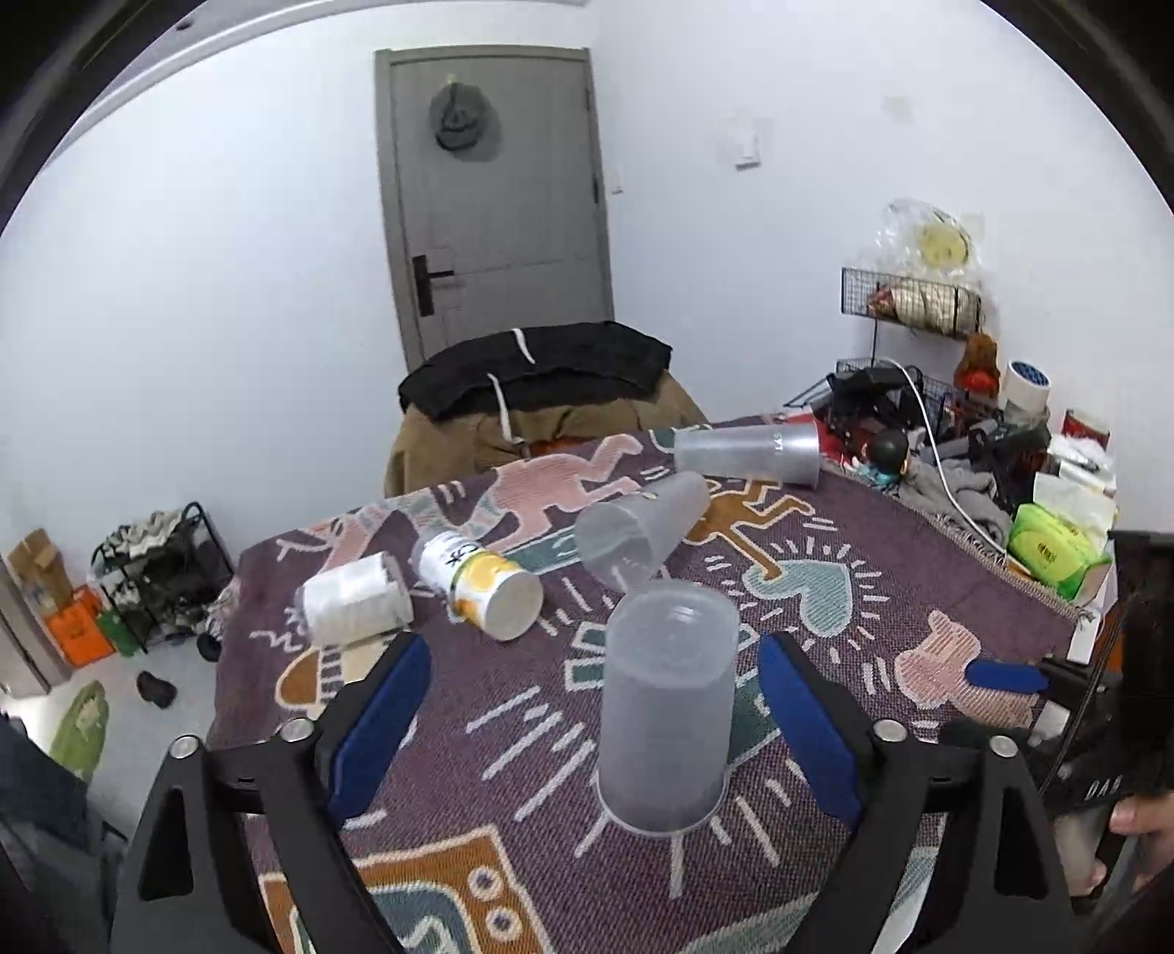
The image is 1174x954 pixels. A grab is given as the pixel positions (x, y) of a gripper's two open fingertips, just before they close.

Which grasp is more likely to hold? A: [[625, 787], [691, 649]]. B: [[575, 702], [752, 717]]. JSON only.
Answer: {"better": "B", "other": "finger_hits_object"}

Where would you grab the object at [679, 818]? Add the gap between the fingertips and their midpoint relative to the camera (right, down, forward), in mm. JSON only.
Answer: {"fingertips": [[583, 677], [755, 691]], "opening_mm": 76, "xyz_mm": [33, 76, 182]}

